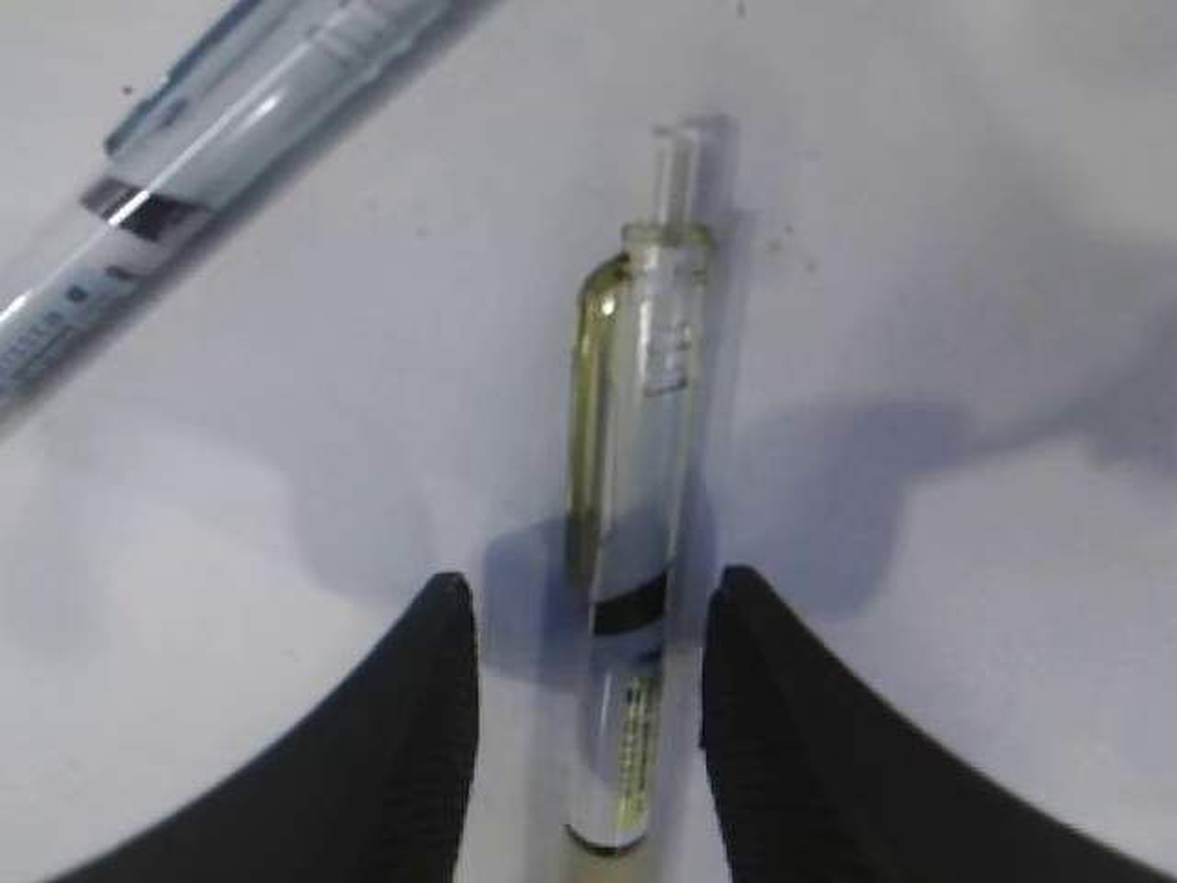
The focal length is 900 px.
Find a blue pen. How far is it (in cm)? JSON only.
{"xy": [221, 102], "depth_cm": 10.1}
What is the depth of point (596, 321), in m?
0.11
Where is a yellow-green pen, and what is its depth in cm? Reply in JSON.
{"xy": [635, 552], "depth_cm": 11.3}
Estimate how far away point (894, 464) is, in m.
0.12
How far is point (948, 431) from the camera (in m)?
0.12
